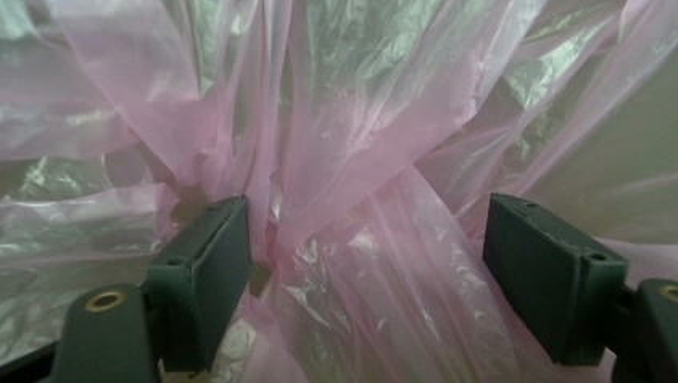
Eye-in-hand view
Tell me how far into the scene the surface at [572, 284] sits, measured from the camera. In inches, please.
2.6
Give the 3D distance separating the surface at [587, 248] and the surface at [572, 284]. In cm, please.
0.8
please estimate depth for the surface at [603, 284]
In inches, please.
2.5
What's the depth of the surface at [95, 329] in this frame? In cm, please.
5.3
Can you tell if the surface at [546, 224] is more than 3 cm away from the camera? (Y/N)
Y
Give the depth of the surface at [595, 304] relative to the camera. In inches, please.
2.5
